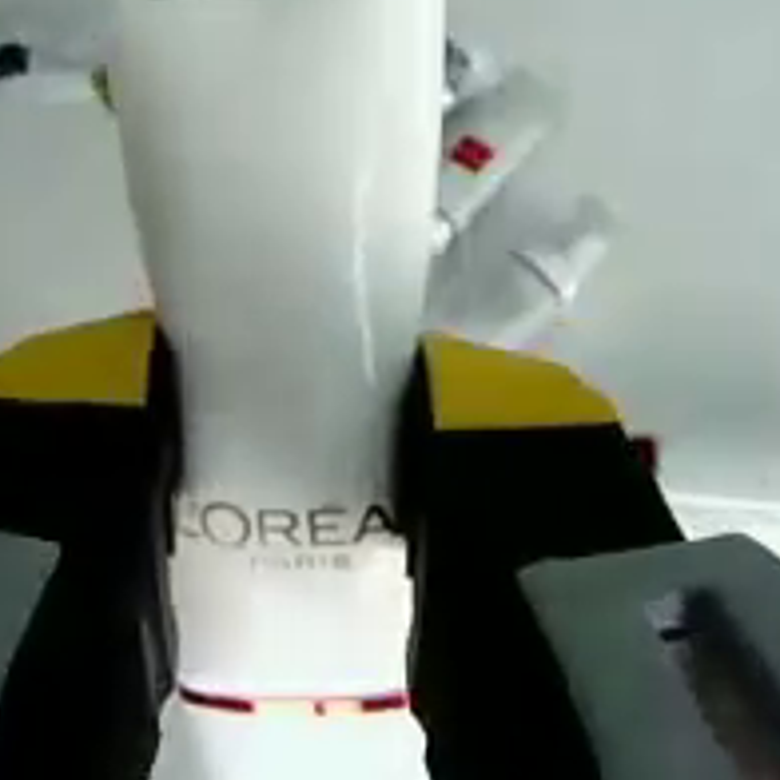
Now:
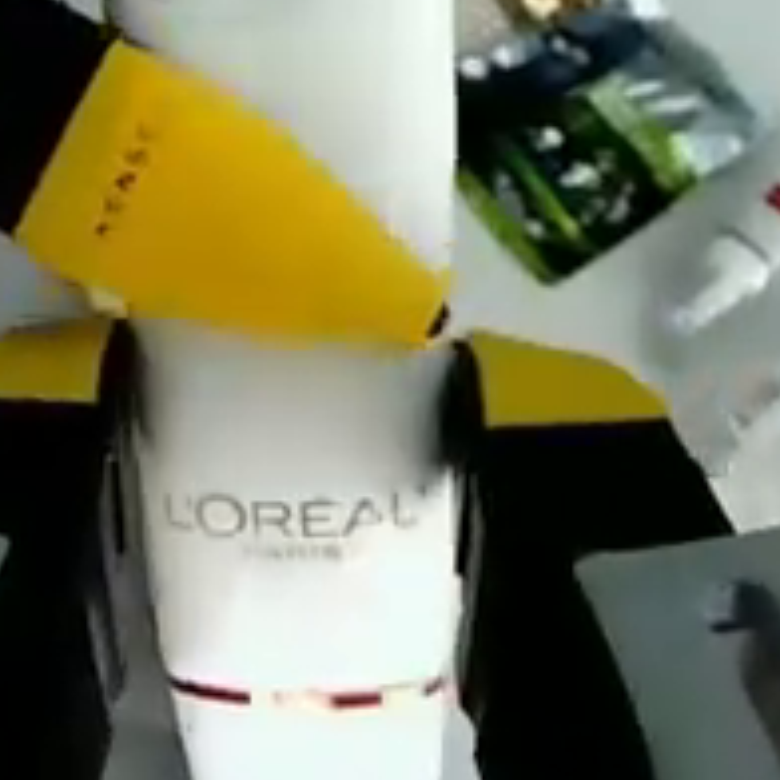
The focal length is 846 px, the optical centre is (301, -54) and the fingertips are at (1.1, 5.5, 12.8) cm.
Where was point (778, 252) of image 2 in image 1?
[461, 210]
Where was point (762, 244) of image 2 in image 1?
[445, 203]
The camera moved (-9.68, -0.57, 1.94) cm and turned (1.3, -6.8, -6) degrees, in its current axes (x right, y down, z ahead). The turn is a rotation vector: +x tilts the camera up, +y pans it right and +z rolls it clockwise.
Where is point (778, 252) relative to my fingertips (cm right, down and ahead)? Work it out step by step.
In image 1: (461, 210)
Lens distortion: too large to triangulate
Depth: about 26.0 cm
Right of the camera: about 17.4 cm
Down from the camera: about 11.2 cm
Offset = (right, down, depth) - fingertips = (17.4, 11.2, 26.0) - (1.1, 5.5, 12.8) = (16.3, 5.7, 13.2) cm
Between the fingers? no
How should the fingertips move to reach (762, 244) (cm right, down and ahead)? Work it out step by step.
In image 1: (445, 203)
Lens distortion: too large to triangulate
Depth: about 26.2 cm
Right of the camera: about 16.8 cm
Down from the camera: about 10.9 cm
Offset = (right, down, depth) - fingertips = (16.8, 10.9, 26.2) - (1.1, 5.5, 12.8) = (15.7, 5.4, 13.4) cm
Between the fingers? no
